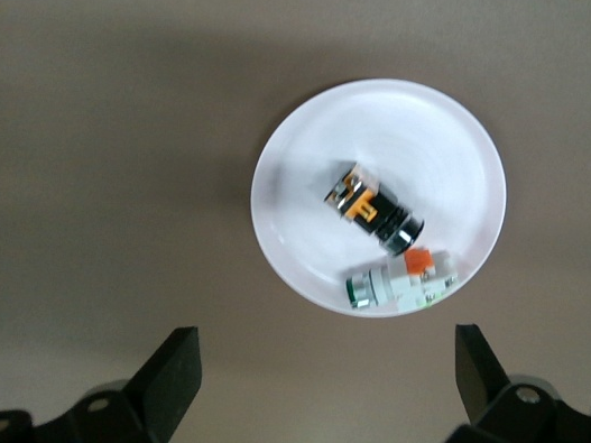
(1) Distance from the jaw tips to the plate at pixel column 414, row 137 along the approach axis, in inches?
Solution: 6.2
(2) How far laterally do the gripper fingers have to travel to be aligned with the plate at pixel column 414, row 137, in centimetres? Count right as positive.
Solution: +5.4
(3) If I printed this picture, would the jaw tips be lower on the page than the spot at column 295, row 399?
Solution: no
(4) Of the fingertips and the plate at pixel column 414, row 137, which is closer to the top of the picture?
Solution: the plate at pixel column 414, row 137
